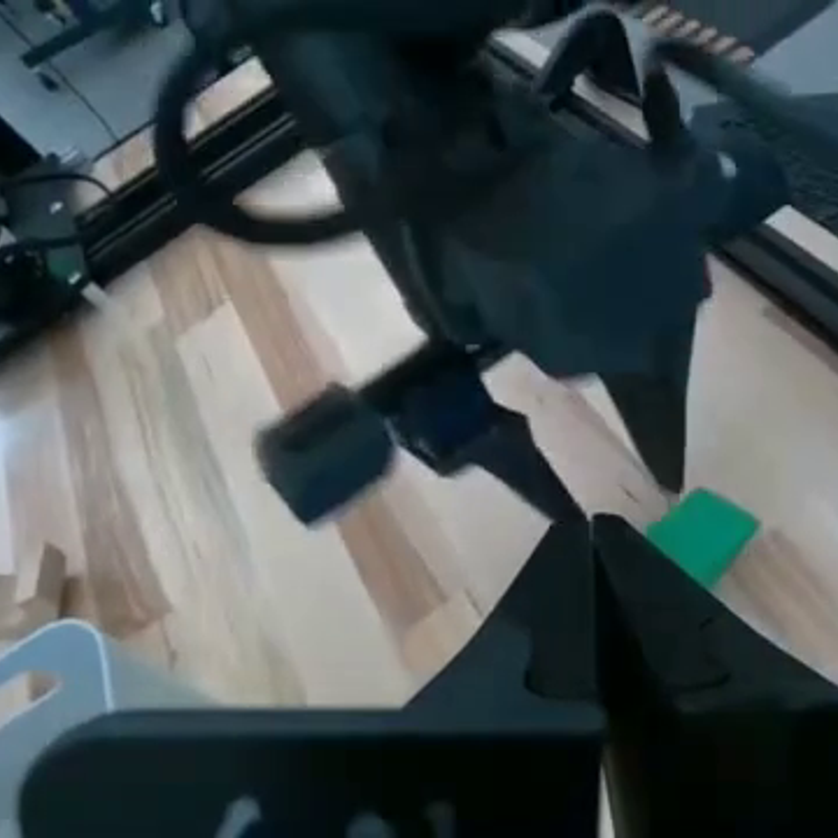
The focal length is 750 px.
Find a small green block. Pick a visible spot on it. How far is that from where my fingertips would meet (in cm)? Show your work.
Where the fingertips would meet: at (574, 550), depth ≈ 10.9 cm
Small green block: at (704, 534), depth ≈ 29.1 cm
Ahead = object depth − fingertip depth = 29.1 − 10.9 = 18.2 cm
Right of the fingertips ≈ 6.8 cm
Down from the fingertips ≈ 2.5 cm
Straight-line distance = √(ahead² + right² + down²) = √(18.2² + 6.8² + 2.5²) = 19.6 cm
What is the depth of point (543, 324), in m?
0.157
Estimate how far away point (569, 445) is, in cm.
33.8
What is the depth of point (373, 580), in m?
0.334
